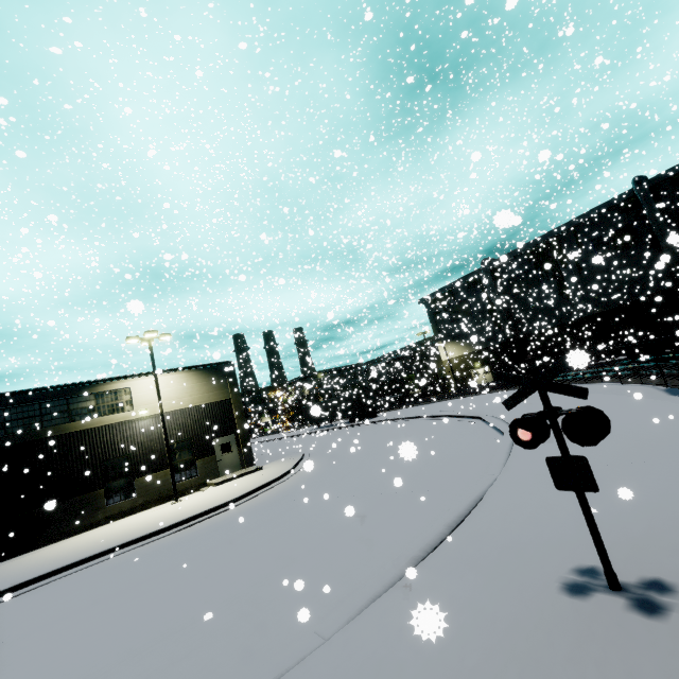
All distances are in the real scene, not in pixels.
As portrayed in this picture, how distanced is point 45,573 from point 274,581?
380 inches

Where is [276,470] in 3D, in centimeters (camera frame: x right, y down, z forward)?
(-378, 785, 2033)

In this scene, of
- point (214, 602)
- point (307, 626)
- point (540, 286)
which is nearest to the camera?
point (307, 626)

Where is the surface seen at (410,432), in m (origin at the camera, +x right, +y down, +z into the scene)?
(4.76, 6.27, 22.92)

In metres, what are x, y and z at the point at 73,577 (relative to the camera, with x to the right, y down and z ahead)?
(-8.40, 7.53, 10.73)

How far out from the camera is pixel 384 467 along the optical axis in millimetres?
14695

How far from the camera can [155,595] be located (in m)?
7.75

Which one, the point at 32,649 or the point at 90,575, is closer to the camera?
the point at 32,649

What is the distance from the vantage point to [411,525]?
7934mm

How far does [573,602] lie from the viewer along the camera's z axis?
3.91 metres

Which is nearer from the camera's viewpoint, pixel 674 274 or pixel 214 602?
pixel 214 602

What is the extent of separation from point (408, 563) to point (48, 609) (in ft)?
31.4

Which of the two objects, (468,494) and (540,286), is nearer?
(468,494)

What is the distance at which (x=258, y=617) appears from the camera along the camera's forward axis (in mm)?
5766

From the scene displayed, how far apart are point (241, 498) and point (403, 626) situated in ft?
43.3

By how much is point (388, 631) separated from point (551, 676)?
5.92 feet

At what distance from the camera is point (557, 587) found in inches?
166

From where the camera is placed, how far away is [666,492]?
579 centimetres

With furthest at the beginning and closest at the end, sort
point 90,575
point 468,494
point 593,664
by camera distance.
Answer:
point 90,575, point 468,494, point 593,664

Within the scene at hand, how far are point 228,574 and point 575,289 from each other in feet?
146

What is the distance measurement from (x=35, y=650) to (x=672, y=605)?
1045cm

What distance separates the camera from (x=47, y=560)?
42.0 feet

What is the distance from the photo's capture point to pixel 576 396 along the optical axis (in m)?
3.99
